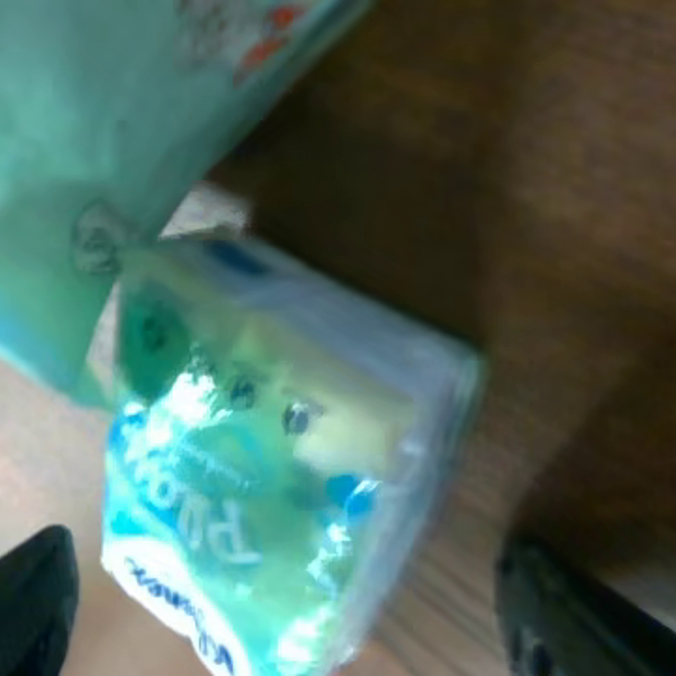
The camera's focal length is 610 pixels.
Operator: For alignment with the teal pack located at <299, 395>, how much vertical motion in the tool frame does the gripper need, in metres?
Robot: up 0.034 m
